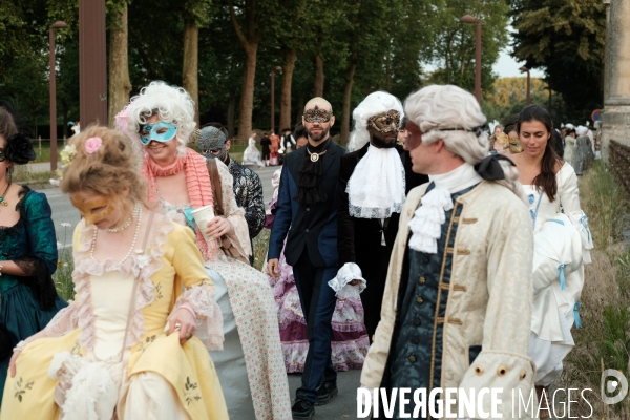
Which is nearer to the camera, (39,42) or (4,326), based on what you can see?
(4,326)

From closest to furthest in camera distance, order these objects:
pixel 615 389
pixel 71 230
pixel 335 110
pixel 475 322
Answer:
1. pixel 475 322
2. pixel 615 389
3. pixel 71 230
4. pixel 335 110

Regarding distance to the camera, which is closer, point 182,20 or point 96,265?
point 96,265

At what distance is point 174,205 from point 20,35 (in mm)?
31612

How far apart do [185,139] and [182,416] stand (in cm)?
225

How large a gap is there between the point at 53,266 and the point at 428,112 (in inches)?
91.7

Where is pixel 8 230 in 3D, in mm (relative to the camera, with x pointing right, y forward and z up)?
(-1516, 4902, -101)

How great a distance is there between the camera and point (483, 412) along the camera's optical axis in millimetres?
3145

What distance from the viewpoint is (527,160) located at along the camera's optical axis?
247 inches

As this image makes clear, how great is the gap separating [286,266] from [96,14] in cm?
309

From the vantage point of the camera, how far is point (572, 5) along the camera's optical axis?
4894 cm

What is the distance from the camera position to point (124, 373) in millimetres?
3703

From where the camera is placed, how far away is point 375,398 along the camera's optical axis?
3.63 metres

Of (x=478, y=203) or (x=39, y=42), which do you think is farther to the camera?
(x=39, y=42)

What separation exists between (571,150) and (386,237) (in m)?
27.4

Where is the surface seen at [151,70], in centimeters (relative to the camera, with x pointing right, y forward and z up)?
(-763, 4628, 650)

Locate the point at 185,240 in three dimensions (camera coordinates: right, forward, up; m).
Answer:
(-0.52, 4.00, -0.13)

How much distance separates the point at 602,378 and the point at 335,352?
2626mm

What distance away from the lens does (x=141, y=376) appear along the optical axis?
143 inches

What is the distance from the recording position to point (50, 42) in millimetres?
29969

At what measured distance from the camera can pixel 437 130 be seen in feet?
11.5

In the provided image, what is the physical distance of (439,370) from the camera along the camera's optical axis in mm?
3438

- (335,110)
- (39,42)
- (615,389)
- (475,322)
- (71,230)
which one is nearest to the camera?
(475,322)
